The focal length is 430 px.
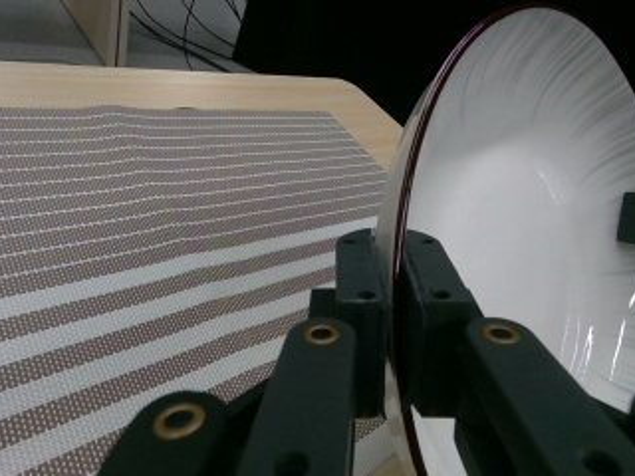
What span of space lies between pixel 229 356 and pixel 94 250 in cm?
9.4

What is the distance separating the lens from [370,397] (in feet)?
0.255

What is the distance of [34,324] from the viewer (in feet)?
0.670

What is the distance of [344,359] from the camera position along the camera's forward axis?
6.4cm

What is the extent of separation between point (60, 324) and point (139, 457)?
18.5cm

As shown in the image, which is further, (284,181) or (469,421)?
(284,181)

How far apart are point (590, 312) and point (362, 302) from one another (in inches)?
6.53

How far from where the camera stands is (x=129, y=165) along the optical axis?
0.299 m

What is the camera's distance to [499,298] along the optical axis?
171mm

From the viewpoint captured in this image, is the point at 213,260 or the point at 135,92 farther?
the point at 135,92

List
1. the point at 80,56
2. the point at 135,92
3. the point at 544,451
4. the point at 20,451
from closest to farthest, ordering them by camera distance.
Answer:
the point at 544,451
the point at 20,451
the point at 135,92
the point at 80,56

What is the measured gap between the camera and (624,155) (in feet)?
0.596

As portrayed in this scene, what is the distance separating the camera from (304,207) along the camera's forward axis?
1.100 feet

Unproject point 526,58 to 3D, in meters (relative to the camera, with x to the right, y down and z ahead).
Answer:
(0.076, -0.066, 0.151)

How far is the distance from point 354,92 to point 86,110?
30.9cm

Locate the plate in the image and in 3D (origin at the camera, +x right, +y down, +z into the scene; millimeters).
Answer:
(526,187), at (89, -21, 176)

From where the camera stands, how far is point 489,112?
15.7cm

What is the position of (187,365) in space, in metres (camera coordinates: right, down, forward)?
(-0.063, 0.062, 0.214)
